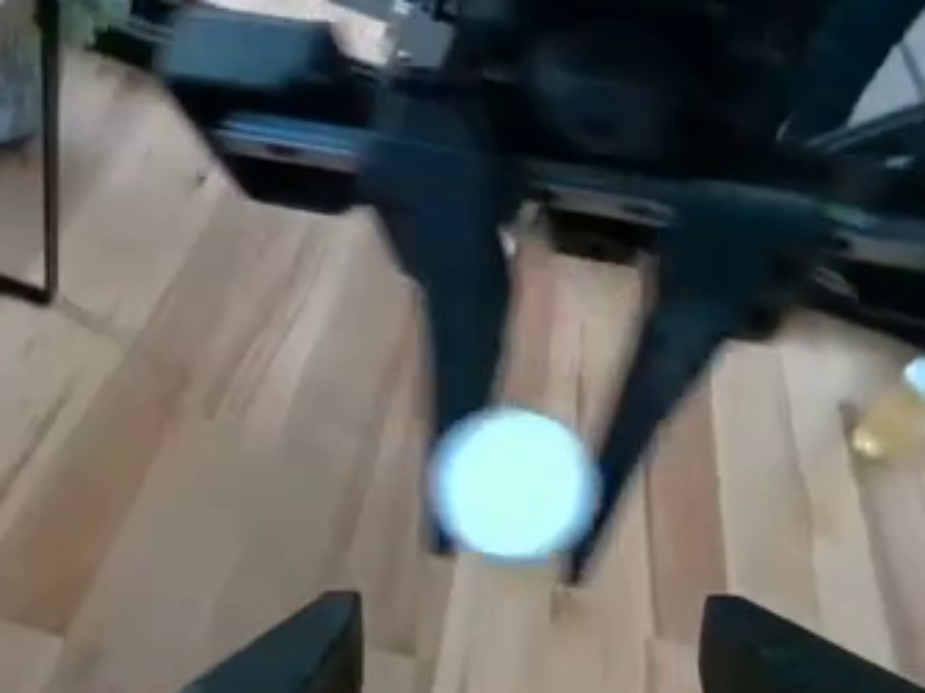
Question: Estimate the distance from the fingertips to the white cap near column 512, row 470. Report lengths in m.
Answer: approximately 0.053 m

